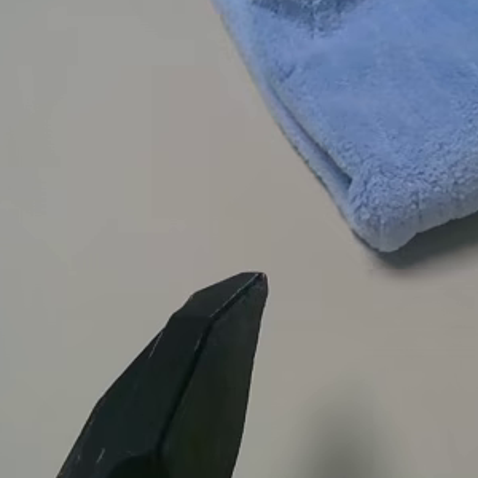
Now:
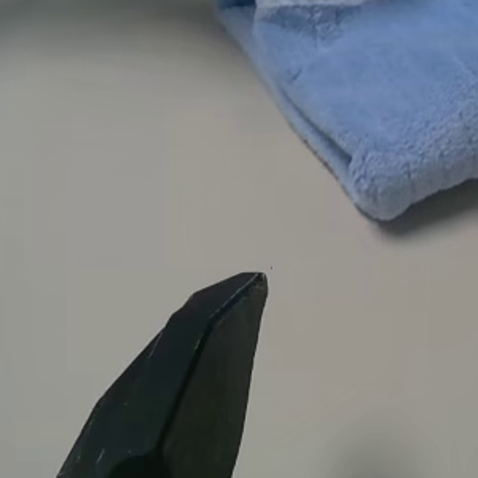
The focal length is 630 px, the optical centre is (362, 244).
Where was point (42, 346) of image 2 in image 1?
out of view
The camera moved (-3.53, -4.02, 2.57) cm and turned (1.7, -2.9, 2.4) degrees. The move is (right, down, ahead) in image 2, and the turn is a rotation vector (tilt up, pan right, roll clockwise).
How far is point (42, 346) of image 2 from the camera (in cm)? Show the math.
Match in image 1: out of view, so can't triangulate
Depth ~ 20.5 cm
